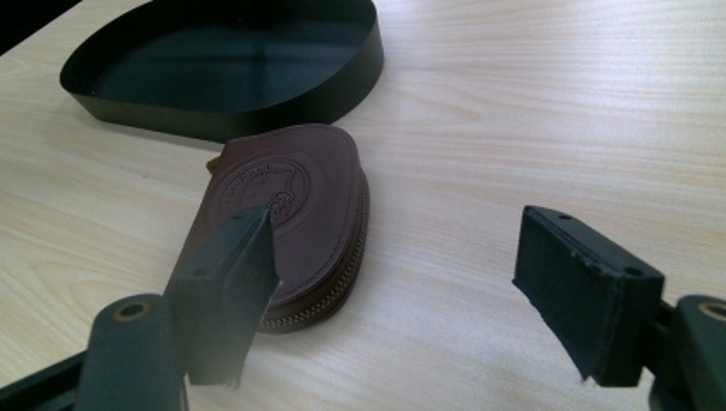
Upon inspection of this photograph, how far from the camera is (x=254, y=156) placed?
0.656ft

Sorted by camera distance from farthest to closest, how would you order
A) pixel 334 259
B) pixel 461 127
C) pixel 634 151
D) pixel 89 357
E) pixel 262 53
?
pixel 262 53 → pixel 461 127 → pixel 634 151 → pixel 334 259 → pixel 89 357

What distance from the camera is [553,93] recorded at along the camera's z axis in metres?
0.213

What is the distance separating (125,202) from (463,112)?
22.2 cm

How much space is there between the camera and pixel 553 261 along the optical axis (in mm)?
83

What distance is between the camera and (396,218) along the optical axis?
18.7 centimetres

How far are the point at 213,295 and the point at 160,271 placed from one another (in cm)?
15.8

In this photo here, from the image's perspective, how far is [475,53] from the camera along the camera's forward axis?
9.86 inches

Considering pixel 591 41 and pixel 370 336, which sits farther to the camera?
pixel 591 41

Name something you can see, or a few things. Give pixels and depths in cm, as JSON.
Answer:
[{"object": "pouch", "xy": [293, 213], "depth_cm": 16.8}]

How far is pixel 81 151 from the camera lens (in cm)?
29.1

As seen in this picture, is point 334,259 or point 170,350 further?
point 334,259

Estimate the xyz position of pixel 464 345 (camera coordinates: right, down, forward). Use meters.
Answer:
(0.040, 0.054, 0.145)

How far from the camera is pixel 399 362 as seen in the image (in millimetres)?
147

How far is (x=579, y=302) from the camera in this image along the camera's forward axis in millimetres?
75

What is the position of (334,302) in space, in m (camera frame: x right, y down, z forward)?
(-0.011, 0.040, 0.157)

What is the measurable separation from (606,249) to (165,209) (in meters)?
0.230

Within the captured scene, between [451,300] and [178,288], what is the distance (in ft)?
0.385
